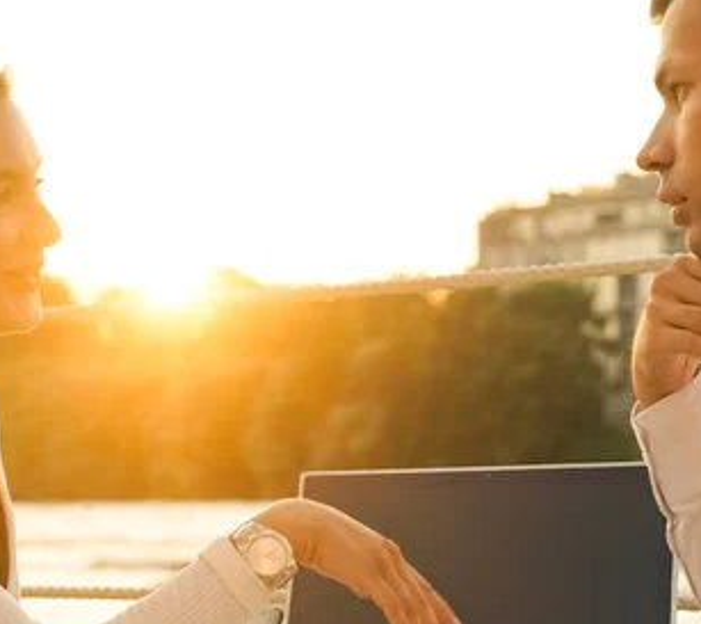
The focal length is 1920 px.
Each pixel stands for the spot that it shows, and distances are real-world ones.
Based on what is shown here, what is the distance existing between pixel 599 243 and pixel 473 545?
47802 millimetres

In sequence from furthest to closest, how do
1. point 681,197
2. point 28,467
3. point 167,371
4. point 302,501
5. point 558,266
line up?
point 167,371
point 28,467
point 558,266
point 302,501
point 681,197

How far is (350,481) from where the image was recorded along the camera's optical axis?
2.25 metres

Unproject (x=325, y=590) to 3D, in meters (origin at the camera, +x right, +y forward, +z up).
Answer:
(-0.03, 2.22, -0.32)

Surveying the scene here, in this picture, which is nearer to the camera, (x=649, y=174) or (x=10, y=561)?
(x=649, y=174)

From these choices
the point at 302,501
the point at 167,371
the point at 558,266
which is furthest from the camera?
the point at 167,371

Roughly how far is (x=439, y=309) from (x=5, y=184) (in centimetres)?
4906

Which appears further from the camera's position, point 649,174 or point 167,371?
point 167,371

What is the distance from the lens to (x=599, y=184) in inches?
1907

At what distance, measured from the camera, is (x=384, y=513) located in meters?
2.21

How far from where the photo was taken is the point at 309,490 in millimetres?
2287

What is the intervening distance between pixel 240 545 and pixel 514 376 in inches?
1728

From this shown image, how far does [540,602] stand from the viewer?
2.10 meters

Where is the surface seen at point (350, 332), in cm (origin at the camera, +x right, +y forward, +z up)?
(0, 4711, -51)

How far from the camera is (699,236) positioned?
5.39ft

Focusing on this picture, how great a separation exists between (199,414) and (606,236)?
14045mm

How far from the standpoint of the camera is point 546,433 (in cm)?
4335

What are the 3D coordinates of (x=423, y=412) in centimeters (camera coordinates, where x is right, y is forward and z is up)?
(174, 4566, -240)

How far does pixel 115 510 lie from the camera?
4842 cm

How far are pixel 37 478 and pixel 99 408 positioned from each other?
1.82 meters

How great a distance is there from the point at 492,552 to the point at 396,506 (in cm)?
14

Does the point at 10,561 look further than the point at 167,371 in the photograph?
No

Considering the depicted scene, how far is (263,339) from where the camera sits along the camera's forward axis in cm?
4925
